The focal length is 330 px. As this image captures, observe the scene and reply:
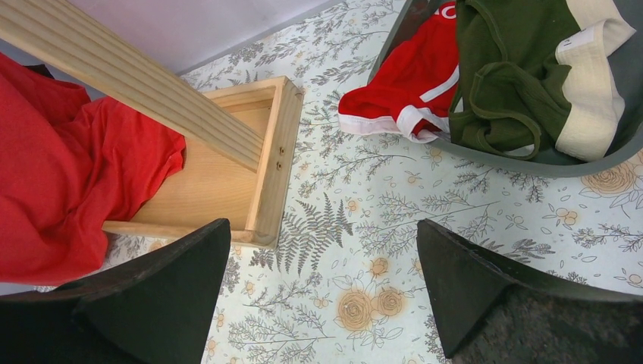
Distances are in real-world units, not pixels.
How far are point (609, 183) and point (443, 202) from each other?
0.476 ft

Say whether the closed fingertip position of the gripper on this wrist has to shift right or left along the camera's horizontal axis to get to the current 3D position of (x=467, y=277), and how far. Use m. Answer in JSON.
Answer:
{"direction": "right", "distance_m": 0.043}

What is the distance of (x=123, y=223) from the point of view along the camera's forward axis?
0.535m

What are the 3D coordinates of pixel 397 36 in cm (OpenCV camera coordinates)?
(8.6, -17.6, 38.4)

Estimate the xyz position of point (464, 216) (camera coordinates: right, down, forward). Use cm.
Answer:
(14.7, 3.2, 34.4)

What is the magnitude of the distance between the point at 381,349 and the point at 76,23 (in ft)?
1.337

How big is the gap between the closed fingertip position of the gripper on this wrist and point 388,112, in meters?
0.206

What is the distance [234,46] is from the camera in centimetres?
62.7

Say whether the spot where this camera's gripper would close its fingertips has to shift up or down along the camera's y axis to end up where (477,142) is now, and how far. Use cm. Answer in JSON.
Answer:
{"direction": "up", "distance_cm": 5.6}

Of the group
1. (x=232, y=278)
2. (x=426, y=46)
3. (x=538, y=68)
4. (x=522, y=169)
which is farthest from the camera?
(x=232, y=278)

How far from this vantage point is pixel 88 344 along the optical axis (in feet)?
0.202

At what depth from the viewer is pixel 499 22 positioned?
349 mm

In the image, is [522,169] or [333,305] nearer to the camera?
[522,169]

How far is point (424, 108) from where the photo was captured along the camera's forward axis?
0.307m

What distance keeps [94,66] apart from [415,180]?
0.329 metres

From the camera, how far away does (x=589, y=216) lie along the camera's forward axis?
29.5 centimetres

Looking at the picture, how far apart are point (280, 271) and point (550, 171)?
0.315 m

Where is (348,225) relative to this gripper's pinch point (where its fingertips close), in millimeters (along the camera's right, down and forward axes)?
(30, 31, 253)

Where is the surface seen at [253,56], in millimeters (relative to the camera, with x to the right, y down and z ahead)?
(-127, -233, 589)

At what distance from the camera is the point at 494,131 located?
28.0cm

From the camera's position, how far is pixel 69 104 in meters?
0.640

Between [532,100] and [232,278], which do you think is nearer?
[532,100]

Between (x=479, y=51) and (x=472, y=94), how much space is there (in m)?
0.064

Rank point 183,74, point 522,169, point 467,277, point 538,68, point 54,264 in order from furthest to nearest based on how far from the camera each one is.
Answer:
point 183,74
point 54,264
point 538,68
point 522,169
point 467,277

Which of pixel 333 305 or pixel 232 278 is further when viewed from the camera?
pixel 232 278

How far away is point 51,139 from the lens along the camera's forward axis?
56.8 centimetres

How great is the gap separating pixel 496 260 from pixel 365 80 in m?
0.402
